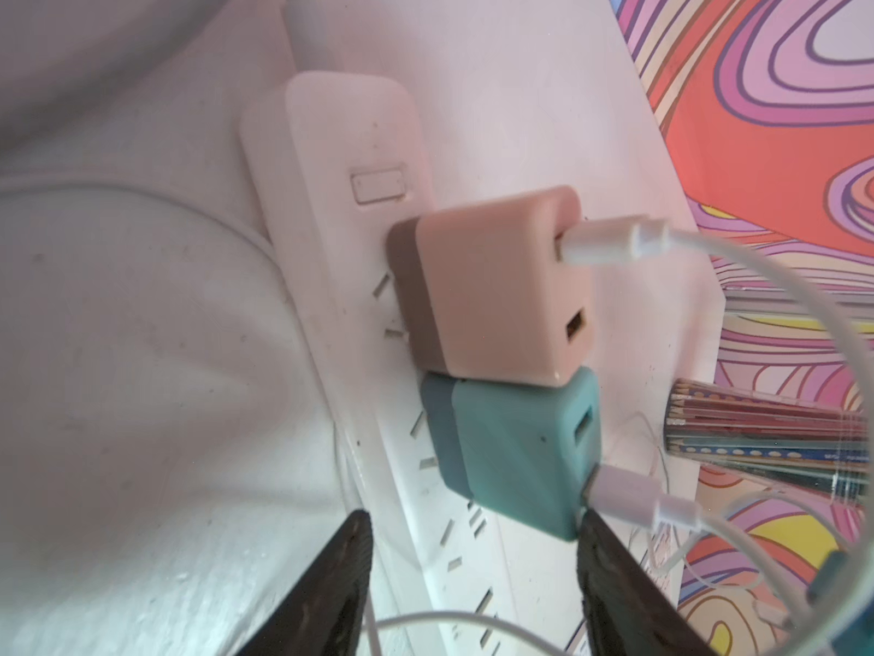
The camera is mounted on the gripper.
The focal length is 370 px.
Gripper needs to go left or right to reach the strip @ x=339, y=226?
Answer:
Left.
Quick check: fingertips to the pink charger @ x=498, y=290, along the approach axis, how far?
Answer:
About 0.014 m.
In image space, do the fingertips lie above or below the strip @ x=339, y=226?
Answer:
Below.
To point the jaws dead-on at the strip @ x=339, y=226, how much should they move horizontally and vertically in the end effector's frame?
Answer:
0.032 m to the left, then 0.067 m up.
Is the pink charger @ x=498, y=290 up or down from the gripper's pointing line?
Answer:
Up.
